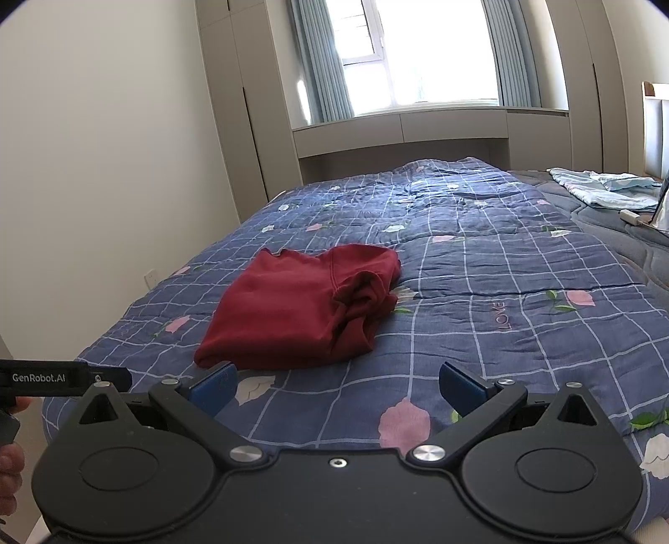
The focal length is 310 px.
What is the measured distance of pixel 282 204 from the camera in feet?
3.768

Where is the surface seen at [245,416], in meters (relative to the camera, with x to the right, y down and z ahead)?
(-0.091, 0.123, 0.275)

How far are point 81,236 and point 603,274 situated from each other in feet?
5.389

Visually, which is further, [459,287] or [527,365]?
[459,287]

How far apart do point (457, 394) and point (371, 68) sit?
8.288 feet

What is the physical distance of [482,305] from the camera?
0.359 m

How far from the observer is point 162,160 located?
1440mm

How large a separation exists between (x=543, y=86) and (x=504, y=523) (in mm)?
2647

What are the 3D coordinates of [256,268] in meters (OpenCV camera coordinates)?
(-0.132, -0.032, 0.489)

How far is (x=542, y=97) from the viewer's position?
1.653 metres

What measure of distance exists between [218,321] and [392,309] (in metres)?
0.218

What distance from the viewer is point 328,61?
74.77 inches

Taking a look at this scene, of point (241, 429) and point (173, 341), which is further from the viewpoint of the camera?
point (173, 341)

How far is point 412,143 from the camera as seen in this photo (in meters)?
1.848

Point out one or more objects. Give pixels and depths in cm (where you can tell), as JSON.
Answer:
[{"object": "quilt", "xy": [522, 271], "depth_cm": 40.3}, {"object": "light blue cloth", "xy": [601, 188]}, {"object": "curtained window", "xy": [417, 53]}]

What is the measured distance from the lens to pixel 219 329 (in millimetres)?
363

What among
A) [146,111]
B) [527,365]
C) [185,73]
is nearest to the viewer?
[527,365]

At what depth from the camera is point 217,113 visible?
1.842 metres
